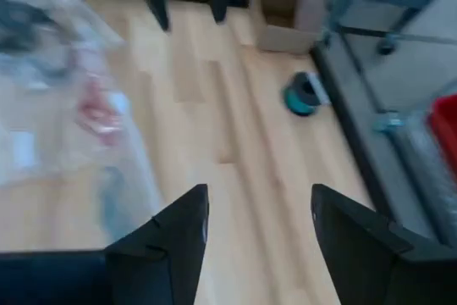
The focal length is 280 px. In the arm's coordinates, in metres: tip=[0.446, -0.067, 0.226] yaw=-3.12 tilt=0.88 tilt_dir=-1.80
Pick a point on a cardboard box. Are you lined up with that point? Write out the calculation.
Cardboard box: at (280, 38)
Going straight down, the gripper lands at: (188, 260)
Offset right in the image ≈ 0.122 m
Offset up in the image ≈ 0.362 m
Image right, in the arm's axes = (cos(yaw), sin(yaw)) = (cos(-3.12), sin(-3.12)) = (-1.000, -0.022)
Image up, in the arm's axes = (-sin(yaw), cos(yaw)) = (0.022, -1.000)
Move = offset right · image right + offset up · image up = 0.122 · (-1.000, -0.022) + 0.362 · (0.022, -1.000) = (-0.114, -0.365) m
Goal = tip + move = (0.446, -0.067) + (-0.114, -0.365) = (0.332, -0.432) m
Length of the move = √((-0.114)² + (-0.365)²) = 0.382 m
Lined up (within 0.02 m)? 0.382 ≥ 0.02, so no
